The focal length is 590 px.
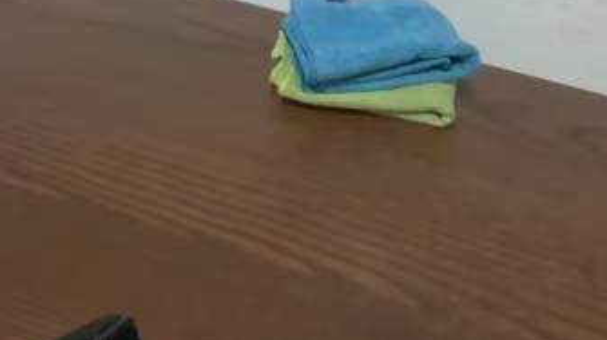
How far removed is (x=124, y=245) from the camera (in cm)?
35.4

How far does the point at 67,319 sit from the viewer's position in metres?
0.311

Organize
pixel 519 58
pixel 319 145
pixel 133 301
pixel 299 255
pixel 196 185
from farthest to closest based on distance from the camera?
pixel 519 58, pixel 319 145, pixel 196 185, pixel 299 255, pixel 133 301

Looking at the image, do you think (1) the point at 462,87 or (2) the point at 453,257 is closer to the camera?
(2) the point at 453,257

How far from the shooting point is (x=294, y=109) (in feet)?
1.609

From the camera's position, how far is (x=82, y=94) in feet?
1.585

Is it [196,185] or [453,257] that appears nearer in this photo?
[453,257]

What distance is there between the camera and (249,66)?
0.548 meters

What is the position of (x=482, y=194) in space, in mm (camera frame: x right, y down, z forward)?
(130, 18, 412)

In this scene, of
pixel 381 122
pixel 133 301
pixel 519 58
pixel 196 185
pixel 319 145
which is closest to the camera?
pixel 133 301

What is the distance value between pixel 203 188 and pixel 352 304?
0.432 feet

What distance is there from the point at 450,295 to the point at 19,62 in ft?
1.297

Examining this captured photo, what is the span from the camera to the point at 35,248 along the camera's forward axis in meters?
0.349

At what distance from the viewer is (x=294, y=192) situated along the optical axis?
401 mm

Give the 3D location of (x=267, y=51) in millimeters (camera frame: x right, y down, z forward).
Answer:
(-33, -114, 576)

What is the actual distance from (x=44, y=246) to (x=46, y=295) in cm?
3.7

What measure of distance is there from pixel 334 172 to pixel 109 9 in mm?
333

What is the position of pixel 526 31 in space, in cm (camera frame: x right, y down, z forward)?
(23.9, -14.9, 59.7)

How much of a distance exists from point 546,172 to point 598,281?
117 millimetres

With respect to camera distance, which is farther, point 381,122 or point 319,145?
point 381,122

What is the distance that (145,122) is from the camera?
1.505ft

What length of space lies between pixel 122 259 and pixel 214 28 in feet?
1.069

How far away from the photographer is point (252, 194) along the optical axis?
0.397m
